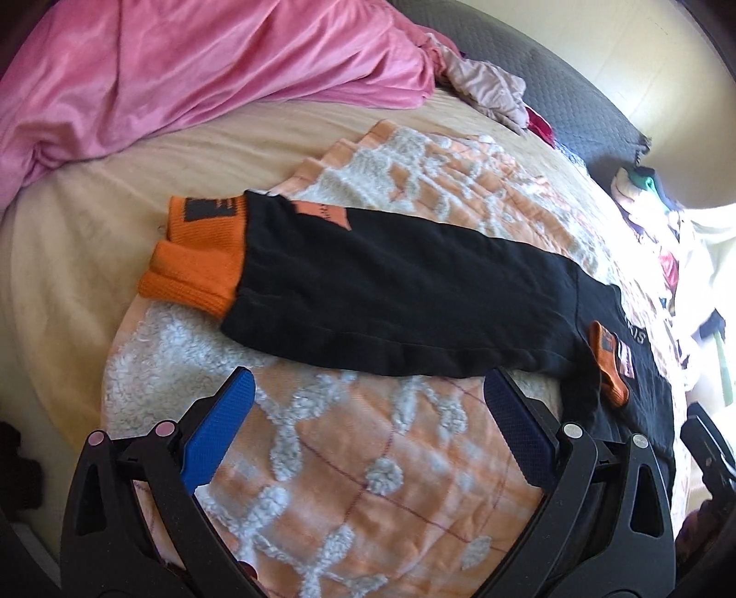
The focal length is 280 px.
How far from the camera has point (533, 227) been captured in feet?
1.081

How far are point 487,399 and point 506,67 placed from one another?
6.991 ft

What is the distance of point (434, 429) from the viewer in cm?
13.3

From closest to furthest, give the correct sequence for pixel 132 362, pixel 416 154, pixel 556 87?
1. pixel 132 362
2. pixel 416 154
3. pixel 556 87

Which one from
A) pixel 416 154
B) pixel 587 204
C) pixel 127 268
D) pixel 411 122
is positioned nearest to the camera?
pixel 127 268

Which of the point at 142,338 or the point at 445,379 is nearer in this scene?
the point at 142,338

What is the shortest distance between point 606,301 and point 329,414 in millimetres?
388

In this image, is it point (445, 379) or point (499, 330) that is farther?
point (499, 330)

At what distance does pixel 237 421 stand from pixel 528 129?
5.808ft

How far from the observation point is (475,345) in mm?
162

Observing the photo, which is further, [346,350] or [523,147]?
[523,147]

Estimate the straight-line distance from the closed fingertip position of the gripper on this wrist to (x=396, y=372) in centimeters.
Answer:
2.0

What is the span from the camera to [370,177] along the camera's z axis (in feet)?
0.834

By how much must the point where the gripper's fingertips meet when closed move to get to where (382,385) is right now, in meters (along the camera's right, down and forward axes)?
(0.008, 0.012, 0.008)

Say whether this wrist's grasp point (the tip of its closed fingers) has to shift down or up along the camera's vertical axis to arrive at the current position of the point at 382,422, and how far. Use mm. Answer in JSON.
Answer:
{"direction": "down", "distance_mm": 28}

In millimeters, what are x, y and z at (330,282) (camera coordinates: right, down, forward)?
(-20, -6, 157)

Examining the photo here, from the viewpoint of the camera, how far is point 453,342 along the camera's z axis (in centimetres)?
16.0

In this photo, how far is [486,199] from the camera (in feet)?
1.009

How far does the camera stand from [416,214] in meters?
0.244

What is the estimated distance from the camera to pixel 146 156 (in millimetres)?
186

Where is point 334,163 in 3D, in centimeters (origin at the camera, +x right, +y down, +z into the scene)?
(-3.1, -12.2, 24.7)

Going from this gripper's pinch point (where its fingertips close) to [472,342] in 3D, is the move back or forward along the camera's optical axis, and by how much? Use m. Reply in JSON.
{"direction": "forward", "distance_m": 0.033}

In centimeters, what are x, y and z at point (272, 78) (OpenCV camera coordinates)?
(-11.1, -25.2, 24.8)

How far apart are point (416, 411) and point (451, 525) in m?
0.070

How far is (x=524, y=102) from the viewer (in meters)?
1.365

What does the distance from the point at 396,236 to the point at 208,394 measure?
162 mm
